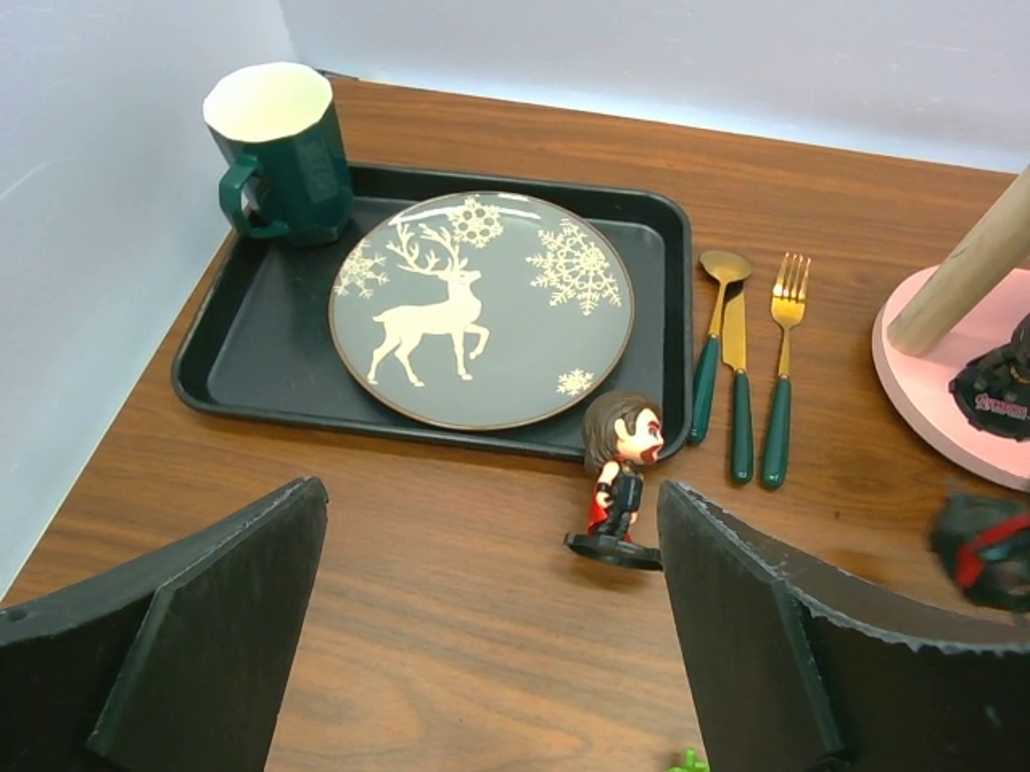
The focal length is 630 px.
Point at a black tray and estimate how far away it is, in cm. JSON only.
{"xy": [227, 330], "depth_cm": 45.1}
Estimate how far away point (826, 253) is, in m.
0.503
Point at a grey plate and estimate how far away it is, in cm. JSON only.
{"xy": [485, 307], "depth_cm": 45.7}
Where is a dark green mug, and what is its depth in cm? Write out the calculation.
Location: (285, 153)
Opposite edges: (228, 166), (342, 144)
Span in the image = sqrt((342 - 228)^2 + (166 - 144)^2) = 116 px
Physical span ≈ 7.8 cm
Distance = focal length * physical span / span in the image = 630 * 7.8 / 116 = 42.4 cm
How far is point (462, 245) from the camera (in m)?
0.485
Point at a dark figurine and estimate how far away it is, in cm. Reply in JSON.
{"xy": [1001, 381], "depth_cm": 38.8}
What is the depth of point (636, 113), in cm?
59.4
